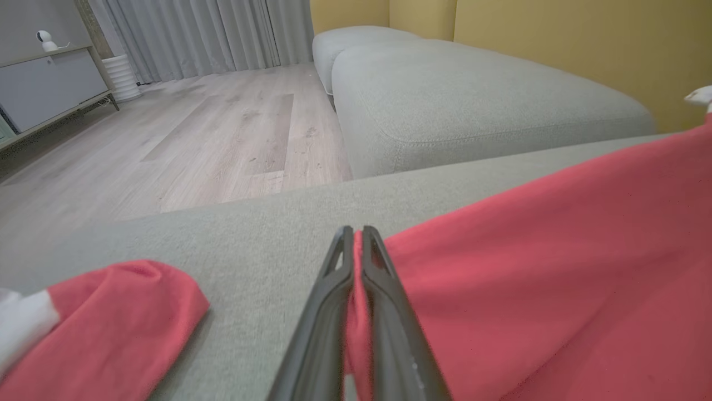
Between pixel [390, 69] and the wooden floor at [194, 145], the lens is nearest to pixel [390, 69].
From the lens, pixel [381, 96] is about 60.5 cm away.
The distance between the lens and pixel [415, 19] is 166.5 cm.
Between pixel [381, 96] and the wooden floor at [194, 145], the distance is 118.4 cm.
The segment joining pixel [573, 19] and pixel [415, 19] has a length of 122.5 cm.
